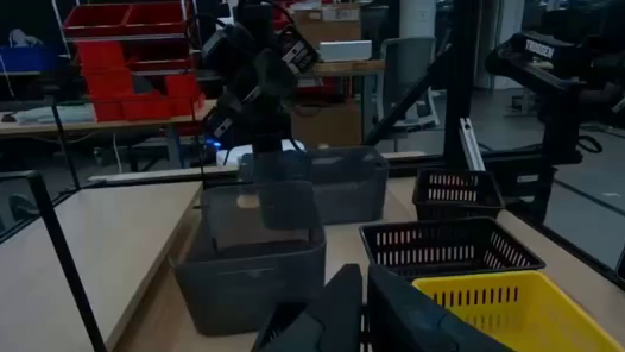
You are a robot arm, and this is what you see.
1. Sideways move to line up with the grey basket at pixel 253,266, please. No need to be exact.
left by 8 centimetres
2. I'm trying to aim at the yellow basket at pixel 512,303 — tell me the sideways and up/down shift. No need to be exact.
right by 14 centimetres / down by 13 centimetres
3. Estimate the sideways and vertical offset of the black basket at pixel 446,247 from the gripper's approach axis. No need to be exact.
right by 12 centimetres / down by 13 centimetres
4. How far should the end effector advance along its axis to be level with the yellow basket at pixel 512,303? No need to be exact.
approximately 19 centimetres
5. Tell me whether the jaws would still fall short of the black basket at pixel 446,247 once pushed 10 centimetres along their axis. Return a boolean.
true
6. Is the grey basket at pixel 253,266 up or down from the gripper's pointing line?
down
